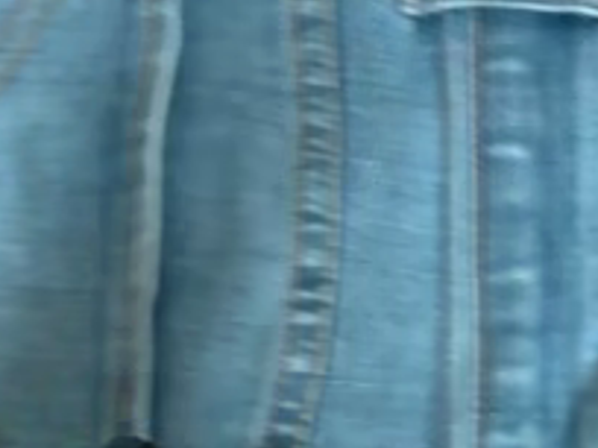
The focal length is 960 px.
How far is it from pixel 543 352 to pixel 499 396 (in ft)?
0.057

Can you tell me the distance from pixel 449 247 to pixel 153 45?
0.325ft

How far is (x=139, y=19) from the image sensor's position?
258 mm

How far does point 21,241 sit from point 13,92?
1.61 inches

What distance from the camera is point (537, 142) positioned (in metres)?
0.269

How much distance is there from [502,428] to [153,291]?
104 millimetres

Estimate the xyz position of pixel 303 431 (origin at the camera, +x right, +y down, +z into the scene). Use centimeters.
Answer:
(0.1, 5.6, 26.4)

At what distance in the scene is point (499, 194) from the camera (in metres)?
0.268

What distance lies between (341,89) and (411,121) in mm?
21

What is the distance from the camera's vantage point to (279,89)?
0.262 metres

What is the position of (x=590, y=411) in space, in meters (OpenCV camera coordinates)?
(0.081, 0.052, 0.272)

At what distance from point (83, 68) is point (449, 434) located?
0.468ft

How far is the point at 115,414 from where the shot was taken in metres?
0.261

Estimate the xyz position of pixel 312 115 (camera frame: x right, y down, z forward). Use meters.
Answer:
(0.003, -0.030, 0.262)

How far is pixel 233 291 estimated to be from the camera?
0.262 meters

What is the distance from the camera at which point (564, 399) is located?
27.1 centimetres

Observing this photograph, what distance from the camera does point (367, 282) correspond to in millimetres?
264

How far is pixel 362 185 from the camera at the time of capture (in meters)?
0.263
